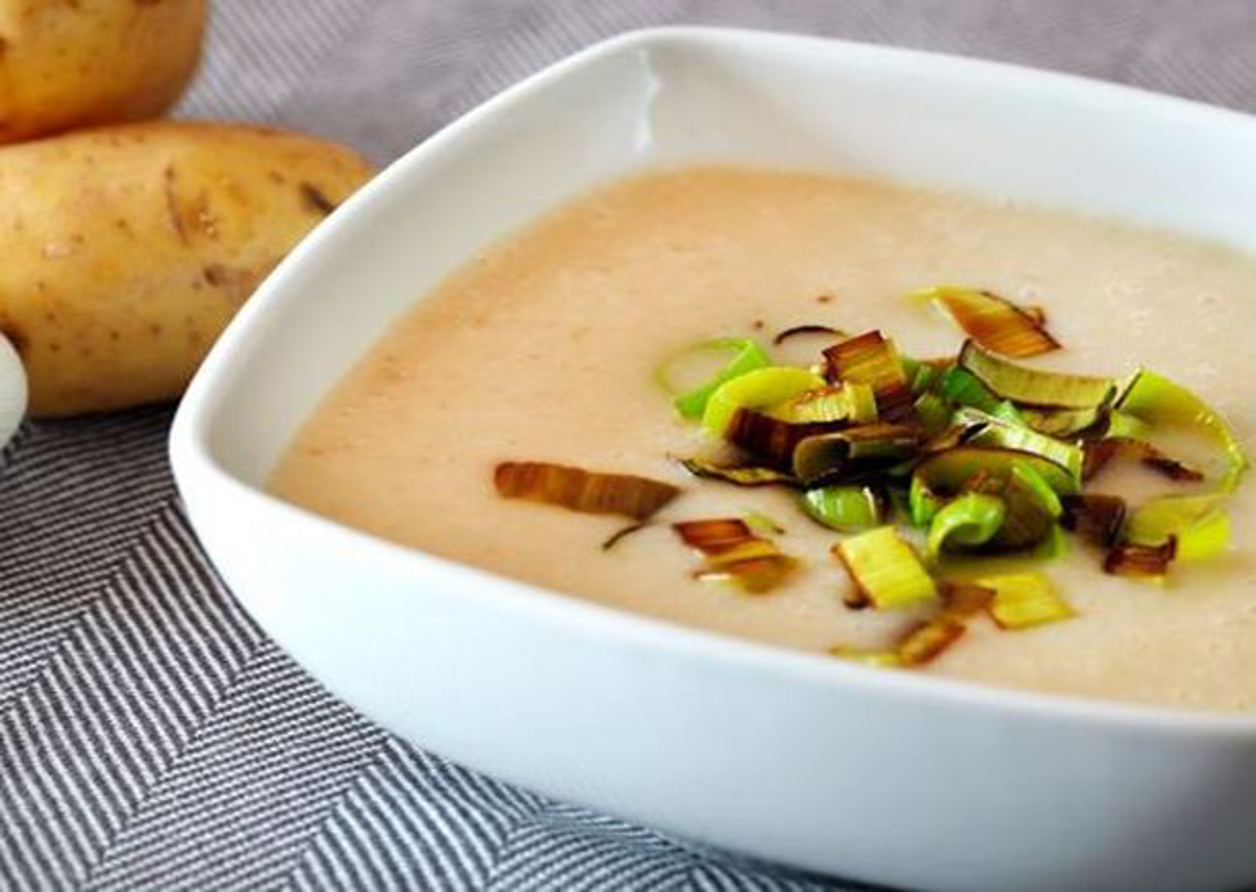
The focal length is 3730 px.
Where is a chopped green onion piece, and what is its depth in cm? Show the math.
Position in the image: (987, 469)
Endpoints: (917, 467), (1074, 477)
Apparent span = √((1074 - 917)² + (477 - 467)²) = 157 px
Real span ≈ 2.3 cm
Distance = focal length × real span / apparent span = 3730 × 2.3 / 157 = 54.6 cm
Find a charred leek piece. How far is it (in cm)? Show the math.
Position in the image: (581, 489)
Endpoints: (494, 477), (674, 498)
Apparent span = √((674 - 494)² + (498 - 477)²) = 181 px
Real span ≈ 2.7 cm
Distance = focal length × real span / apparent span = 3730 × 2.7 / 181 = 55.6 cm
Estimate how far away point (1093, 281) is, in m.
0.626
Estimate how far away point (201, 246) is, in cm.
64.5
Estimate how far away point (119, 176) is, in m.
0.646
